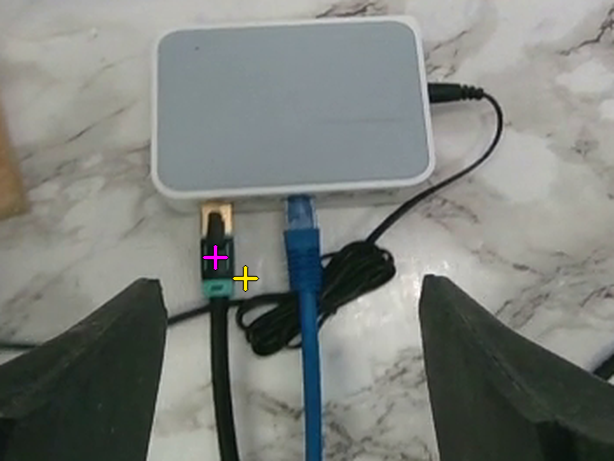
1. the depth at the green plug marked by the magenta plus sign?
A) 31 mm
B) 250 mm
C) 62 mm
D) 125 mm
B)
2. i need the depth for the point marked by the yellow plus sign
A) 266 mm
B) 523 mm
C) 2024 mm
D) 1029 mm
A)
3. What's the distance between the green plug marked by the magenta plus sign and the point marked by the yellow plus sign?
21 mm
